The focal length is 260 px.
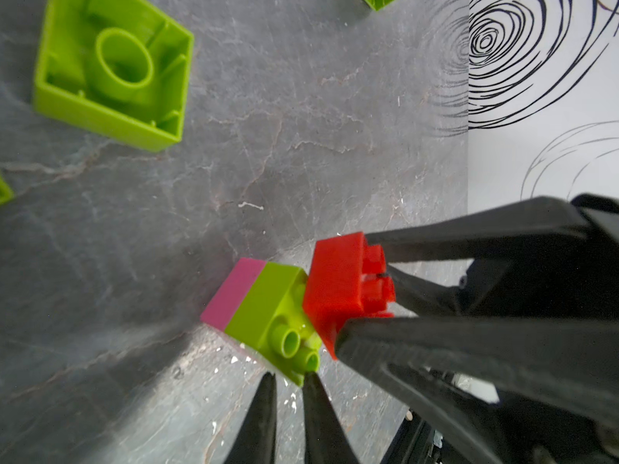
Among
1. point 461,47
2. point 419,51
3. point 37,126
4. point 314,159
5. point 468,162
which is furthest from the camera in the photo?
point 468,162

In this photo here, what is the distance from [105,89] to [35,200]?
3.5 centimetres

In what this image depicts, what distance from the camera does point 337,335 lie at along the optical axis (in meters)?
0.08

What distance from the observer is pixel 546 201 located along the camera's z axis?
104mm

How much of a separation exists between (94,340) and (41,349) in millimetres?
12

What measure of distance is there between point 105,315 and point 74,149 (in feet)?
0.16

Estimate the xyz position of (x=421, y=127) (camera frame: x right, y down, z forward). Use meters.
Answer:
(0.128, -0.115, 0.317)

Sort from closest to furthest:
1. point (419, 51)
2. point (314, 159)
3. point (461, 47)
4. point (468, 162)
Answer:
point (314, 159)
point (419, 51)
point (461, 47)
point (468, 162)

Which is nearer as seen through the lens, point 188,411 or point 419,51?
point 188,411

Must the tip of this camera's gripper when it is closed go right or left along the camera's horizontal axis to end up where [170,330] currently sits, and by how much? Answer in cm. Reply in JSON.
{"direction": "left", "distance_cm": 4.6}

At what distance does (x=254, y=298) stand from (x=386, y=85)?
8.79 inches

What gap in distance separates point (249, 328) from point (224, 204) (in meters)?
0.05

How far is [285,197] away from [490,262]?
0.10 m

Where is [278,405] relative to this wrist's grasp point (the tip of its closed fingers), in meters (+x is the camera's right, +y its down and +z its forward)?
(-0.010, 0.041, 0.051)

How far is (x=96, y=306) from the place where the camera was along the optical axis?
78mm

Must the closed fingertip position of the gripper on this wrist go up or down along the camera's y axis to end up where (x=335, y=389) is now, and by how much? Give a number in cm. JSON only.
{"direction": "down", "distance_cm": 5.7}

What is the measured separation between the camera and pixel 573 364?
0.06 meters

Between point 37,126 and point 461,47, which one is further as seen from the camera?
point 461,47

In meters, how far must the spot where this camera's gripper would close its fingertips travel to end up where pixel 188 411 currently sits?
0.05

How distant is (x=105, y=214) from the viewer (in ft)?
0.26

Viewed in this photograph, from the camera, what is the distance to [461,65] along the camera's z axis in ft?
1.51

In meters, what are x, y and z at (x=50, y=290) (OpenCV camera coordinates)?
(-0.075, 0.016, 0.069)

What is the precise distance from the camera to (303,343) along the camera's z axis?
9.5cm

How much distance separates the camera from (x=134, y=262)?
0.09 metres

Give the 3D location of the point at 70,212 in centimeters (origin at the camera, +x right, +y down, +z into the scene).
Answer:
(-7.2, -0.5, 7.2)

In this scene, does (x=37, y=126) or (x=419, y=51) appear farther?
(x=419, y=51)

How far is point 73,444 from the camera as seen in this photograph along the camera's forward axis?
74 mm
